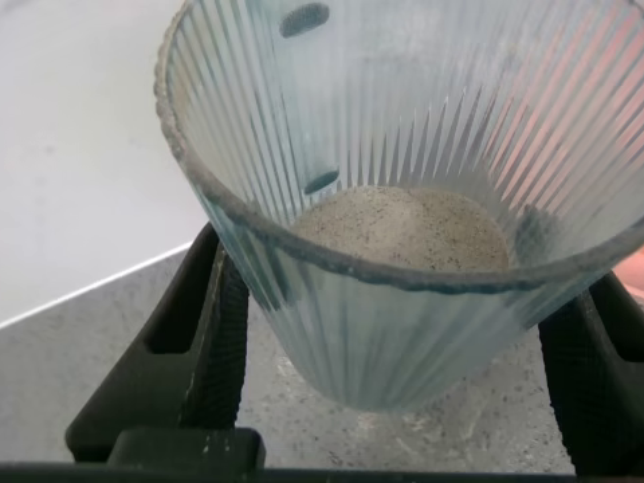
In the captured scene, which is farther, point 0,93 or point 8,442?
point 8,442

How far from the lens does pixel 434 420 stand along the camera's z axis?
25.7 centimetres

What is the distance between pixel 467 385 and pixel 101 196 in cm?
30.8

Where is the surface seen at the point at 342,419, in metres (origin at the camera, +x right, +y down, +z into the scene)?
(0.014, 0.117, 0.284)

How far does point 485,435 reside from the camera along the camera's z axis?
9.49 inches

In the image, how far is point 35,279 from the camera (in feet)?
1.458

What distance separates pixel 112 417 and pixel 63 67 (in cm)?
26.3

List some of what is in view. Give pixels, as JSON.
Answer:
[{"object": "cup", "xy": [432, 201]}]

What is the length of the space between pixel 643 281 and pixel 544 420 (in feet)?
0.304

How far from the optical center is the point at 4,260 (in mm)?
414

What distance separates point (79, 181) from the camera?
1.117ft

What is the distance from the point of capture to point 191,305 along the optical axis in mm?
91

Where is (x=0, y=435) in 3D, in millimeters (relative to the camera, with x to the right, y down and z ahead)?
(-308, 187, 435)

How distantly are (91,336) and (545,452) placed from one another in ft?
1.316

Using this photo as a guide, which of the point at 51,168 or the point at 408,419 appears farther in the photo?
the point at 51,168

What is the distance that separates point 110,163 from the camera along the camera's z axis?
328 mm

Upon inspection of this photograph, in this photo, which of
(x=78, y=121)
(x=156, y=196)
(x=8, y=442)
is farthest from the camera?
(x=8, y=442)

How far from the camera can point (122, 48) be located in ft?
0.841
